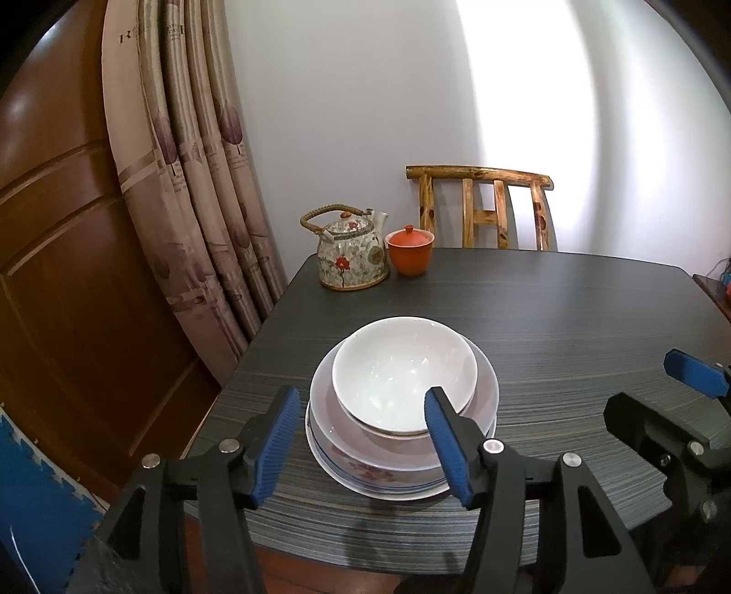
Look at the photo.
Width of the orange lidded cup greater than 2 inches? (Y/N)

Y

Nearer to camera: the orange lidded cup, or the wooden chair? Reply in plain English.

It's the orange lidded cup.

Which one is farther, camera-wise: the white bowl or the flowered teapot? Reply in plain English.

The flowered teapot.

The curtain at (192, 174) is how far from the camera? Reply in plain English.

I'd say 22.2 inches.

